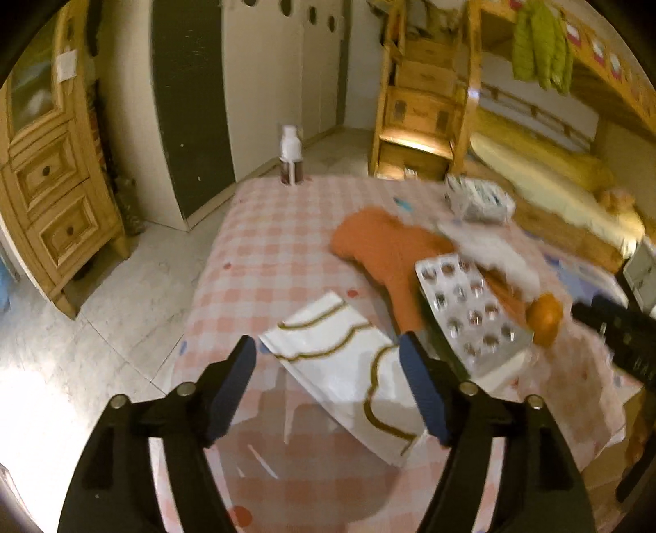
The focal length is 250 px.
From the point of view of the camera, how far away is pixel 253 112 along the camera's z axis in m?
1.054

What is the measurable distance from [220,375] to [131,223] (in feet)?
4.088

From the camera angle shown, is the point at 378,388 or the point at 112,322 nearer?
the point at 378,388

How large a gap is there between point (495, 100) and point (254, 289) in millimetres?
2756

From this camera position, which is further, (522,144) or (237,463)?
(522,144)

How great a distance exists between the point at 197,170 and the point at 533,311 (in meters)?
1.128

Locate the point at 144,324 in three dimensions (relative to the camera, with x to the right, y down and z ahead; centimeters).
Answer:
(-58.0, 15.0, 63.8)

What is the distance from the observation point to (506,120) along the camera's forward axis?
1.626 m

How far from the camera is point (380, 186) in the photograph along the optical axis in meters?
0.362

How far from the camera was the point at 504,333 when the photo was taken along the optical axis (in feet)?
0.449

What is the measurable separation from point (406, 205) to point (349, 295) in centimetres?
18.7

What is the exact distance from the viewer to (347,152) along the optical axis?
1690 millimetres

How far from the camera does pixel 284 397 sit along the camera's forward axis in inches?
5.80

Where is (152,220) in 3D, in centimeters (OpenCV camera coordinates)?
(-84.5, -27.7, 99.2)

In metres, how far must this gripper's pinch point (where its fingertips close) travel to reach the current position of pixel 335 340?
0.037

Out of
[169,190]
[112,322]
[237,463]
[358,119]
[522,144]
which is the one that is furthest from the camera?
[358,119]

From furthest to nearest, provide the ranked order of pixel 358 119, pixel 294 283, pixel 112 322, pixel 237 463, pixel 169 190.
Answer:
pixel 358 119, pixel 169 190, pixel 112 322, pixel 294 283, pixel 237 463

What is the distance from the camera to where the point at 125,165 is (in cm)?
77.8

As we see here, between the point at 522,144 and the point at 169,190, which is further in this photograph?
the point at 522,144

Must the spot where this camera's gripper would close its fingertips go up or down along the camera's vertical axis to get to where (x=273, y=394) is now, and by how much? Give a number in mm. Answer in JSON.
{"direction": "down", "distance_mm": 41}

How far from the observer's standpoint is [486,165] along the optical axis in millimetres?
990

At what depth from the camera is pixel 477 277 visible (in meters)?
0.170

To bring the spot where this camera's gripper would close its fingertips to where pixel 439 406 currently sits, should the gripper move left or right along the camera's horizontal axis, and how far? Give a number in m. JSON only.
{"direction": "right", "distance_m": 0.037}

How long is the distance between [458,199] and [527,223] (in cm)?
121.7

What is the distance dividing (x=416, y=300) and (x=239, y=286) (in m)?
0.146

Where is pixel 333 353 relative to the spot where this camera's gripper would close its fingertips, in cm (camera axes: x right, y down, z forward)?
(0.5, 1.5, 2.9)

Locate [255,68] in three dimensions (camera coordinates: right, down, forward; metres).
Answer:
(-0.354, -1.035, 0.897)
